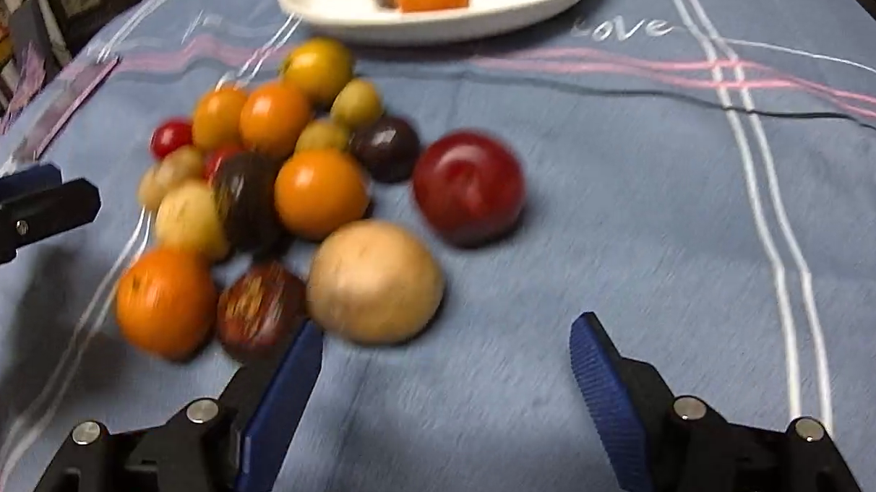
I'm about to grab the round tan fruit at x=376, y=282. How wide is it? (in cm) Approx. 4.3 cm
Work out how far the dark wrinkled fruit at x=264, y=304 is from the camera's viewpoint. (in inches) Approx. 5.5 in
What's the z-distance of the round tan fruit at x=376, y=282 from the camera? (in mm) Approx. 131 mm
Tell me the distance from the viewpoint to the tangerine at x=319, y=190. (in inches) Approx. 6.4 in
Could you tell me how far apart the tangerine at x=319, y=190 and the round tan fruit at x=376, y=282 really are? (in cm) Approx. 5.0 cm
